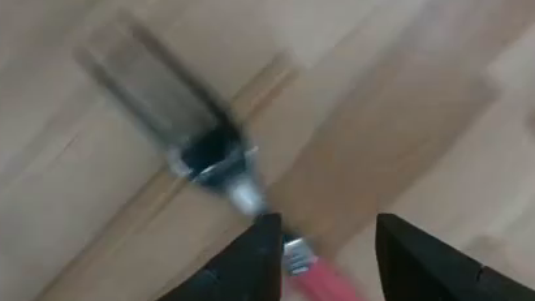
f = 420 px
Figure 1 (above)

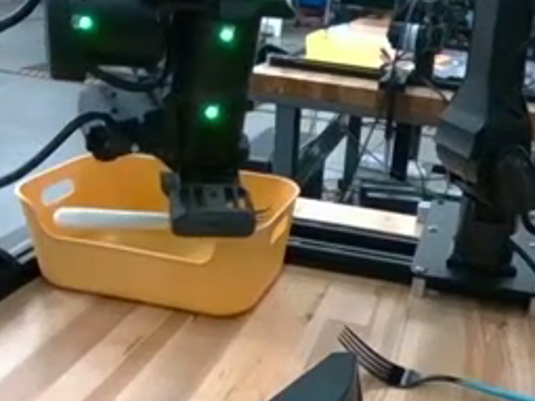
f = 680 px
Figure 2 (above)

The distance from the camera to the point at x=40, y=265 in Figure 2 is 588 mm.
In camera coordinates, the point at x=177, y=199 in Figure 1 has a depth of 157 mm.
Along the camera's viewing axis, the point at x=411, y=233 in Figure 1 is 89 mm out.
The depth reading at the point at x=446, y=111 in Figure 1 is 154 mm.
